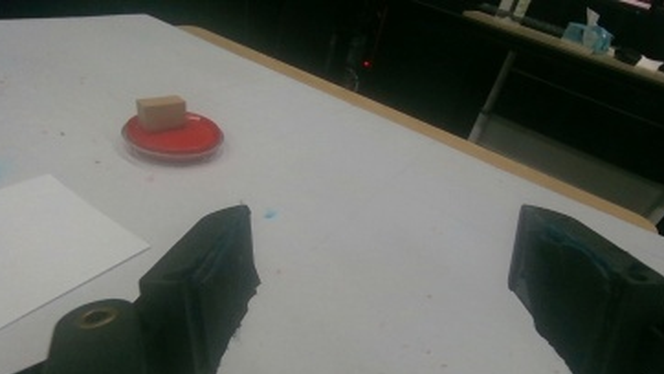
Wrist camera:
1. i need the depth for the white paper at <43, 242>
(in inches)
Around 9.0 inches.
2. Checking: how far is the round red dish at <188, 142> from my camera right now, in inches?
Around 12.9 inches.
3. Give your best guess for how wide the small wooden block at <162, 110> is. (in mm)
Around 25 millimetres.
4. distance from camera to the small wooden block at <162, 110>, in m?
Around 0.321 metres.
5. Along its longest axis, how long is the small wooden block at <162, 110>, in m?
Around 0.036 metres.
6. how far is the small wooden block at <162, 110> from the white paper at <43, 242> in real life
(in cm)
Around 13.9 centimetres.
